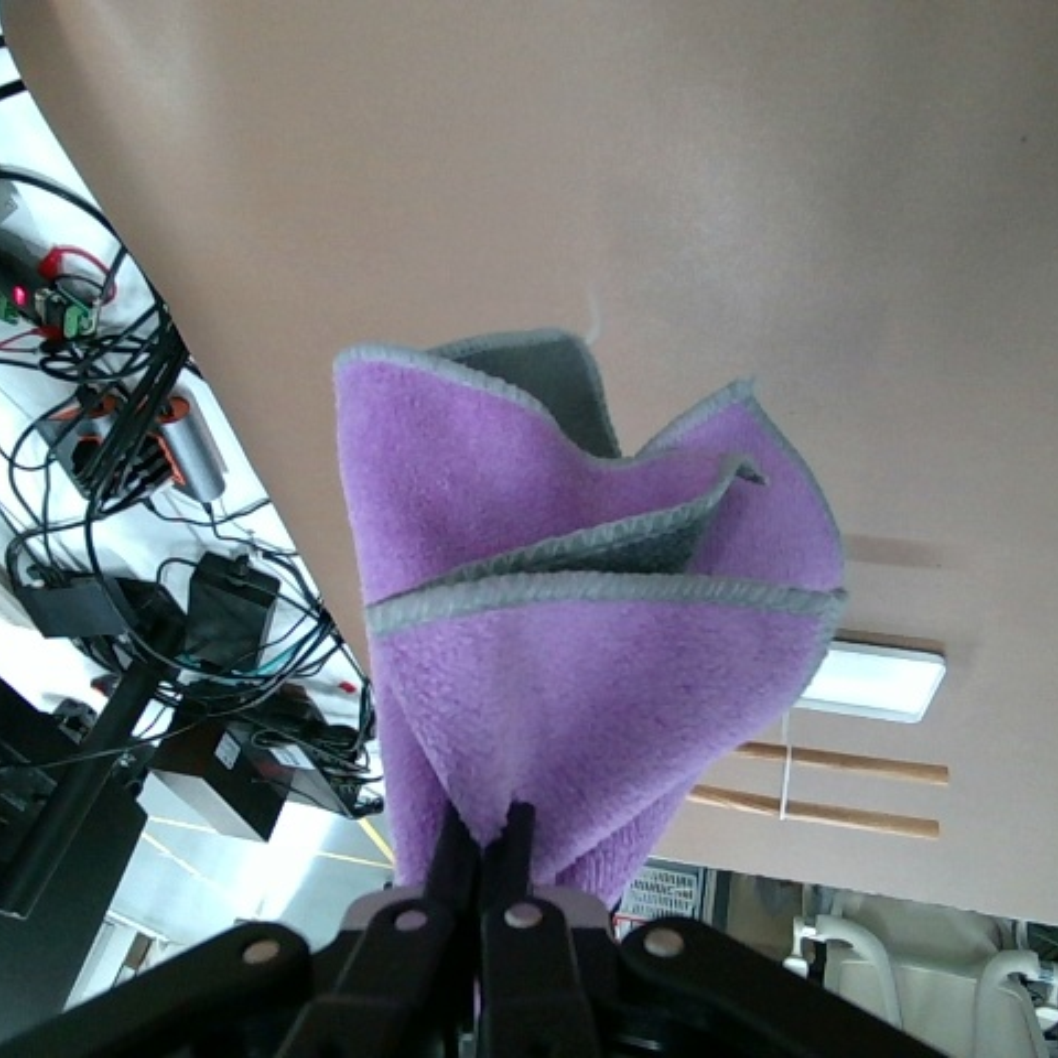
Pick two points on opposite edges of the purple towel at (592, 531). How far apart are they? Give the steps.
Real size ≈ 11.8 cm
Edges: (576, 339), (623, 886)
Size in the image = √((623 − 576)² + (886 − 339)²) = 549 px
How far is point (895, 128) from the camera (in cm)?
39.1
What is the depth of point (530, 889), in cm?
13.1
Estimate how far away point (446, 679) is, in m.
0.147
